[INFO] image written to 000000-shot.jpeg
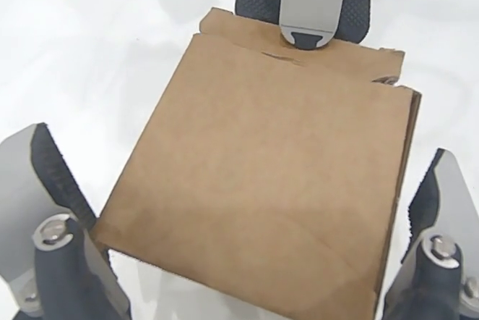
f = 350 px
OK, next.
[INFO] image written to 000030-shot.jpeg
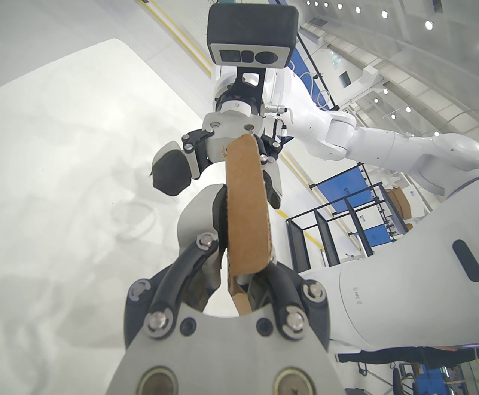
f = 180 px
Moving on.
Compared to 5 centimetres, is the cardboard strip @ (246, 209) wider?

No.

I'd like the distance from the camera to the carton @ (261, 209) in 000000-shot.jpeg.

Close to 10.5 centimetres.

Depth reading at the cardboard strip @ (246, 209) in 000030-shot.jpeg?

Close to 9.8 centimetres.

